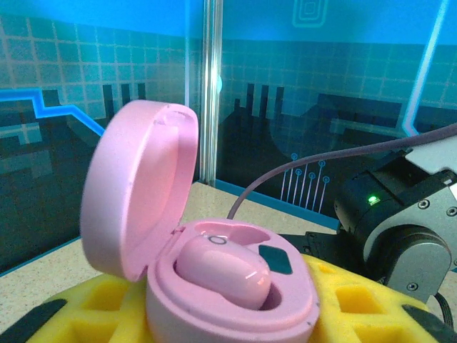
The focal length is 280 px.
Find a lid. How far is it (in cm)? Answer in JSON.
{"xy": [121, 186], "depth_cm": 5.8}
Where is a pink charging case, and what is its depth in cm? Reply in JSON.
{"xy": [132, 156], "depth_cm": 6.0}
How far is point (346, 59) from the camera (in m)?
0.595
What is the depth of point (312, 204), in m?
0.735
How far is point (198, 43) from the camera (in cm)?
74.0
